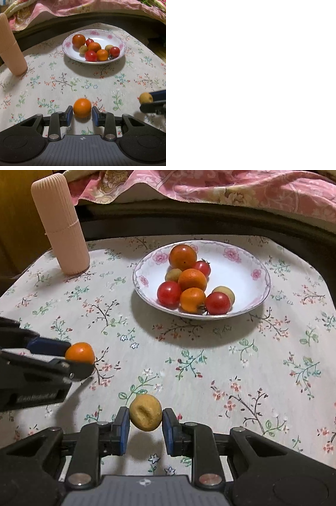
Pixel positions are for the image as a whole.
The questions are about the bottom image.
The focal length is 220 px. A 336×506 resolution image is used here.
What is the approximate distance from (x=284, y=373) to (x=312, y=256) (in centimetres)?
27.0

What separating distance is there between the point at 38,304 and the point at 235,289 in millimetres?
304

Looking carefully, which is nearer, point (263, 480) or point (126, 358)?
point (263, 480)

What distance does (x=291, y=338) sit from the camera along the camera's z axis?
24.1cm

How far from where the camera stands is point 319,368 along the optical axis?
0.207 meters

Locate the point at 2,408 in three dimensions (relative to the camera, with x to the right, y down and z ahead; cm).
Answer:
(-9.7, 3.9, 9.9)

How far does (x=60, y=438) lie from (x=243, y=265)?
1.057 ft

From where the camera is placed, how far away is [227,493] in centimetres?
5.0

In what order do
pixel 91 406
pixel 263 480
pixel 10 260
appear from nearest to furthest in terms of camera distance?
pixel 263 480 < pixel 91 406 < pixel 10 260

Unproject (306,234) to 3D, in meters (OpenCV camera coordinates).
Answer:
(0.258, -0.196, 0.320)

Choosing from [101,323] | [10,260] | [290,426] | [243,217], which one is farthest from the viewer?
[10,260]

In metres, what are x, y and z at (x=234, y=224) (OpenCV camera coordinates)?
(0.120, -0.201, 0.344)

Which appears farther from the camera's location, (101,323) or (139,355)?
(101,323)

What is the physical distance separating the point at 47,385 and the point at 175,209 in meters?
0.377

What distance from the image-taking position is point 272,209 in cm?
31.5

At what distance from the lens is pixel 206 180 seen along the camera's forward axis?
1.013ft

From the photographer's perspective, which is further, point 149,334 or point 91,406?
point 149,334

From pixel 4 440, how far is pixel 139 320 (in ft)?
0.728

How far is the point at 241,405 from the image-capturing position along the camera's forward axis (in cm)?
19.7

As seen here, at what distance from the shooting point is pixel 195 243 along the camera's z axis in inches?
13.46

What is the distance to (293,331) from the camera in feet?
0.805

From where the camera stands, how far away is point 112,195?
356 mm

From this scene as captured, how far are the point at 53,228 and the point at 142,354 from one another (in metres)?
0.253
